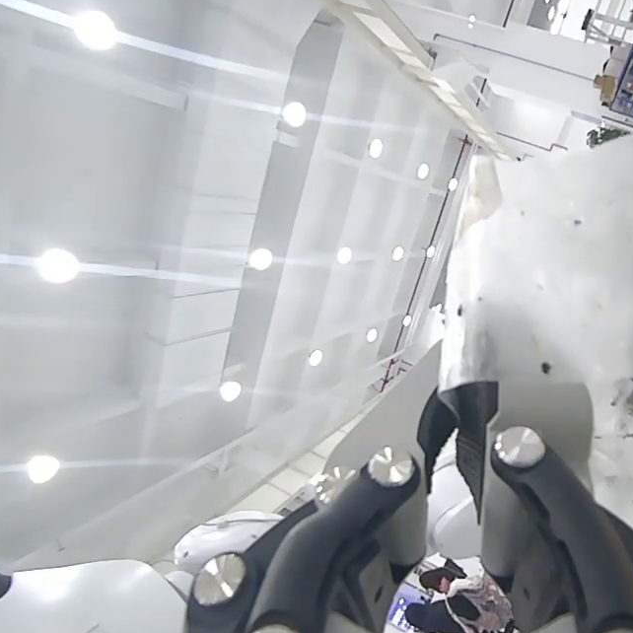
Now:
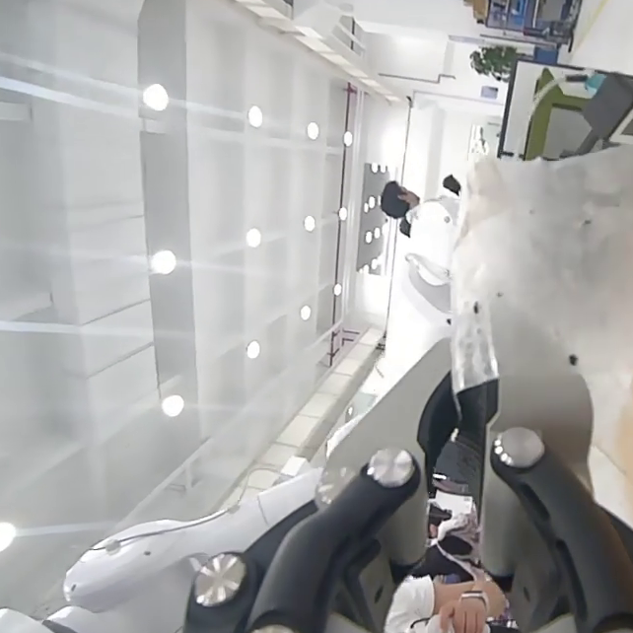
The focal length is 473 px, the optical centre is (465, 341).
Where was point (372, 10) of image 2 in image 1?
[504, 75]
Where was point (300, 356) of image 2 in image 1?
[356, 374]
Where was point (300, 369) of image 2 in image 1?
[351, 385]
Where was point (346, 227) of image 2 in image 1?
[430, 264]
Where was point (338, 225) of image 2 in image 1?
[423, 261]
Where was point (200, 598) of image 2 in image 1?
on the gripper
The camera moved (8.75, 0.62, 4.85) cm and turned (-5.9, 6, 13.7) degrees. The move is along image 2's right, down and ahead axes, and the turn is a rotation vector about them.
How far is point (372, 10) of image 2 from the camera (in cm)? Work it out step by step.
Same point in image 1: (504, 75)
Lens distortion: too large to triangulate
Depth by eye ~ 530.9 cm
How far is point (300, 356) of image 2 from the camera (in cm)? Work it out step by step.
Same point in image 1: (356, 374)
Lens distortion: small
Corrected for the turn = (356, 374) rotated by (5.9, -6, -13.7) degrees = (309, 357)
Disparity in x = 309 - 300 = 9 px, too small to triangulate
Depth by eye ~ 682.1 cm
